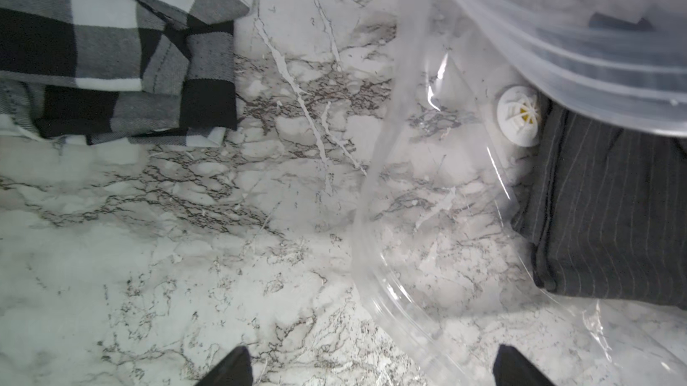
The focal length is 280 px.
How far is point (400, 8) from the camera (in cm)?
25.9
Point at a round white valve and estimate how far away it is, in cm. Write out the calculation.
Pixel: (519, 114)
Endpoints: (513, 144), (523, 85)
Size in the image = √((523 − 513)² + (144 − 85)²) = 60 px
Actual size ≈ 5.5 cm
Distance = focal length × actual size ÷ size in the image = 280 × 5.5 ÷ 60 = 25.7 cm
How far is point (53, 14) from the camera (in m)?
0.180
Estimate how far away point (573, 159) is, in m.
0.239
